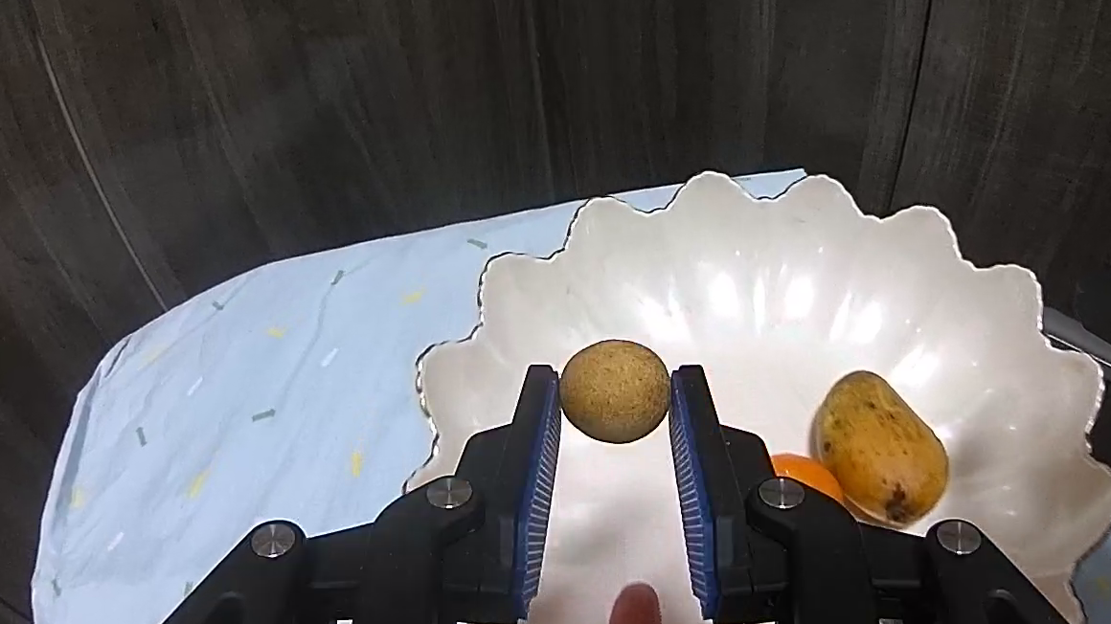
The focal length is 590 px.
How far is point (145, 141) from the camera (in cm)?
32.5
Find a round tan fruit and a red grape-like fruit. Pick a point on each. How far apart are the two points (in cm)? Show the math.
Round tan fruit: pixel (614, 390), depth ≈ 10.7 cm
Red grape-like fruit: pixel (636, 619), depth ≈ 17.5 cm
Difference in the image plane ≈ 10.8 cm
Depth difference = 17.5 − 10.7 = 6.8 cm
Distance = √(difference in the image plane² + depth difference²) = √(10.8² + 6.8²) = 12.8 cm
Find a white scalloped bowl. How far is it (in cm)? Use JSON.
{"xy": [986, 311], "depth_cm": 24.6}
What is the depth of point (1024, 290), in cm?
23.1
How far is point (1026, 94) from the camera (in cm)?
30.6
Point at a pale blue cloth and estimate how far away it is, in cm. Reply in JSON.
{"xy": [238, 397], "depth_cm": 27.9}
